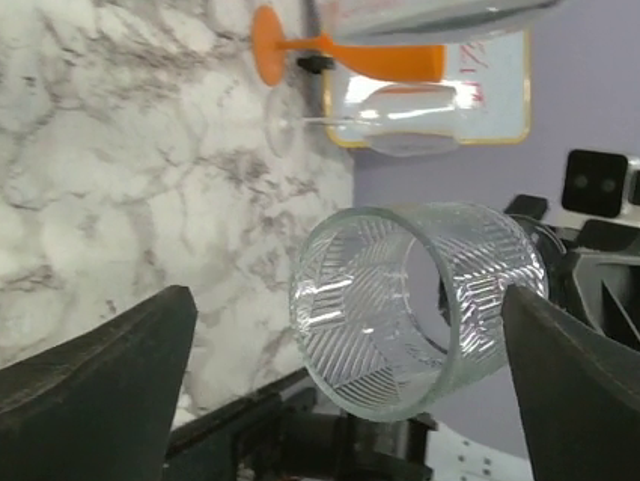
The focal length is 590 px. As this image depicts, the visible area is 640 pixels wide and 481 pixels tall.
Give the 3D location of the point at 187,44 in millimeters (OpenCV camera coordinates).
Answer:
(-96, -144, 437)

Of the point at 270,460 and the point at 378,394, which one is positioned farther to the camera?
the point at 270,460

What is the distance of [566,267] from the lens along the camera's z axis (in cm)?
22.8

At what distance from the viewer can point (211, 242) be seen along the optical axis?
480 millimetres

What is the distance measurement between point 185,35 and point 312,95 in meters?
0.263

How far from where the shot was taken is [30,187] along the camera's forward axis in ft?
1.011

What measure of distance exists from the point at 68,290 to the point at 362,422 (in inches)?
12.29

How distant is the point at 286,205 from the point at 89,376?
1.736ft

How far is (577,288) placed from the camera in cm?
23.1

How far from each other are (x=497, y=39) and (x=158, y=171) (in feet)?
1.617

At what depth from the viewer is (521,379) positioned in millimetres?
128

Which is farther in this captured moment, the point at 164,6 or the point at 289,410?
the point at 289,410

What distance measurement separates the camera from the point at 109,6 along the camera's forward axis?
14.06 inches

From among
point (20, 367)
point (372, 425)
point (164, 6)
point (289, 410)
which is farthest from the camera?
point (289, 410)

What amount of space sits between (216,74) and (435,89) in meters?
0.193

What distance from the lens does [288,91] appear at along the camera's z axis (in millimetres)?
620

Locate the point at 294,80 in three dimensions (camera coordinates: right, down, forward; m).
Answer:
(-0.027, -0.171, 0.633)

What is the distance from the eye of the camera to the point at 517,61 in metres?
0.726

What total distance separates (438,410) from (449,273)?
0.749m

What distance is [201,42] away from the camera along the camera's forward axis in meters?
0.455

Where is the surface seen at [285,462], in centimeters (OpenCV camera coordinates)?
(-3.3, 21.4, 58.3)

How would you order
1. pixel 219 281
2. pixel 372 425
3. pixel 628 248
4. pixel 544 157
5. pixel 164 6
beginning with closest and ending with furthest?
pixel 628 248, pixel 164 6, pixel 219 281, pixel 372 425, pixel 544 157

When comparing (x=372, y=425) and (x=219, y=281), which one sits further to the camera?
(x=372, y=425)
